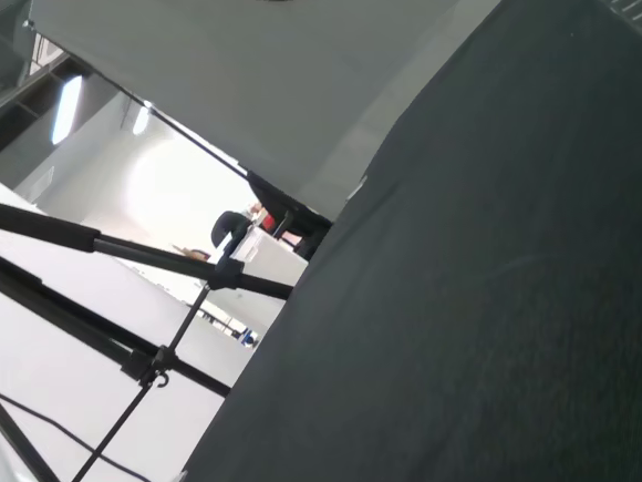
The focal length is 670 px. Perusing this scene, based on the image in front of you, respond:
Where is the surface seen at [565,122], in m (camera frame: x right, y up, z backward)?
(0.112, 0.054, -0.310)

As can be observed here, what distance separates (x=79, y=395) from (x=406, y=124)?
186.4 centimetres

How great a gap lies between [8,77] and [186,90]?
516.3cm

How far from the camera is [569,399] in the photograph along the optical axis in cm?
16.9

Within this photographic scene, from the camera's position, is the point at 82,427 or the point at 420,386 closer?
the point at 420,386

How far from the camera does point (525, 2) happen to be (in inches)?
24.64

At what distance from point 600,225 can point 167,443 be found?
2.395m

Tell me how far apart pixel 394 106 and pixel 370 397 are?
169.6 cm

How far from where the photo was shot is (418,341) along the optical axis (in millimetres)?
292

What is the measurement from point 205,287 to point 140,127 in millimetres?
6876

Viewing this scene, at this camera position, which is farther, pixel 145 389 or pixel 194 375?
pixel 194 375

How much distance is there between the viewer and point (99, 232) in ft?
2.674

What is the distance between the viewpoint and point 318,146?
84.90 inches

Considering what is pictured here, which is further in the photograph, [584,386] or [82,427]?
[82,427]

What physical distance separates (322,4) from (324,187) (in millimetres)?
677

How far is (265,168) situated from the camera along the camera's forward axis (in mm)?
2332

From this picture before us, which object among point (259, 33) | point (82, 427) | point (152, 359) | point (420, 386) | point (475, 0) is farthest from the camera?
point (82, 427)

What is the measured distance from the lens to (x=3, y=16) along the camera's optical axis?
6.025 metres

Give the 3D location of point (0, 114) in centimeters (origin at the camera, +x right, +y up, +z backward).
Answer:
(-315.4, 124.5, -680.9)

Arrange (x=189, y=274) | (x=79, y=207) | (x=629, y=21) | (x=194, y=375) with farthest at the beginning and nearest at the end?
1. (x=79, y=207)
2. (x=194, y=375)
3. (x=189, y=274)
4. (x=629, y=21)

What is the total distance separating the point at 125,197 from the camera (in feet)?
23.549

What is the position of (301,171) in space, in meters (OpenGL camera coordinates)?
(-0.065, 0.235, -2.272)

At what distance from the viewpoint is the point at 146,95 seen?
227.5cm
